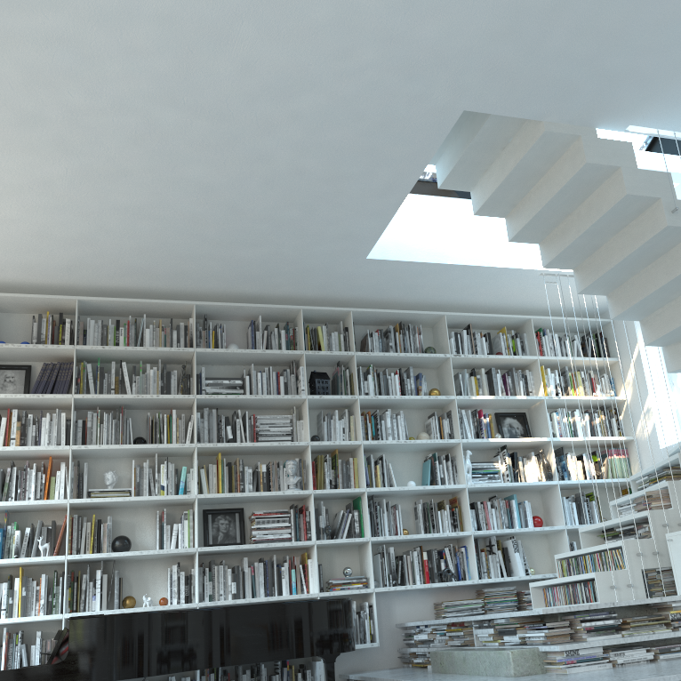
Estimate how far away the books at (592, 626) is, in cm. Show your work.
Endpoints: (570, 626), (620, 624)
Physical size ≈ 26.8 cm
Size in pixels = √((620 - 570)² + (626 - 624)²) = 50 px
Focal length ≈ 790 px
Depth = focal length · physical size / size in pixels = 790 · 26.8 / 50 = 423.4 cm
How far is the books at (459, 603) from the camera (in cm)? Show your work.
Endpoints: (435, 603), (483, 602)
Physical size ≈ 37.8 cm
Size in pixels = √((483 - 435)² + (603 - 602)²) = 48 px
Depth = focal length · physical size / size in pixels = 790 · 37.8 / 48 = 622.1 cm
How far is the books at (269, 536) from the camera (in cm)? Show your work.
Endpoints: (250, 537), (291, 535)
Physical size ≈ 30.6 cm
Size in pixels = √((291 - 250)² + (537 - 535)²) = 41 px
Depth = focal length · physical size / size in pixels = 790 · 30.6 / 41 = 589.6 cm
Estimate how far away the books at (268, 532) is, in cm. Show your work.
Endpoints: (250, 532), (291, 532)
Physical size ≈ 30.4 cm
Size in pixels = 291 - 250 = 41 px
Depth = focal length · physical size / size in pixels = 790 · 30.4 / 41 = 585.8 cm
